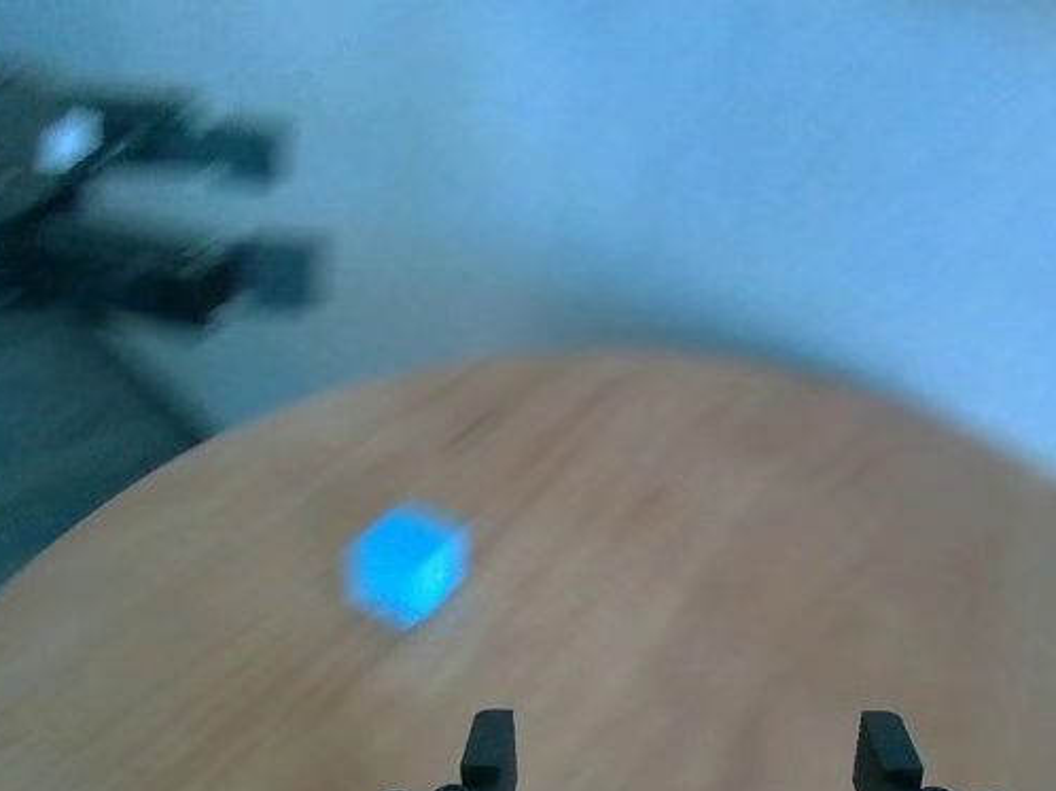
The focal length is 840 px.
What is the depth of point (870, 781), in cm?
16.3
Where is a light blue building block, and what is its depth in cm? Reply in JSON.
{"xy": [403, 567], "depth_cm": 32.2}
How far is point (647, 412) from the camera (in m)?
0.47
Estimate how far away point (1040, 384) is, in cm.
47.7
